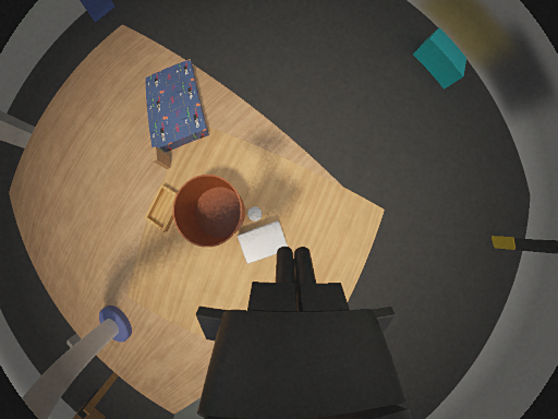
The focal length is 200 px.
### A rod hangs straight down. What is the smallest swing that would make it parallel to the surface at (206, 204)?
90°.

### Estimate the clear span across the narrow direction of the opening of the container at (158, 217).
0.038 metres.

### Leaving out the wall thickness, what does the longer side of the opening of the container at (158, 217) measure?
0.061 metres.

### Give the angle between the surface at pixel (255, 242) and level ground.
0°.

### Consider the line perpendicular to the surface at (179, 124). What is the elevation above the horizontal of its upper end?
90°.

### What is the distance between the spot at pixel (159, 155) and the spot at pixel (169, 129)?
0.059 metres.

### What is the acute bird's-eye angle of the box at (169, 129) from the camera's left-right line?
71°.

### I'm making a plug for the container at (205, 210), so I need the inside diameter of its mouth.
0.090 metres.

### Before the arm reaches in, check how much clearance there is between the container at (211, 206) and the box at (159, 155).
0.082 metres.

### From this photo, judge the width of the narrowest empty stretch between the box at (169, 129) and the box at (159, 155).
0.010 metres.

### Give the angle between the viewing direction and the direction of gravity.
8°.

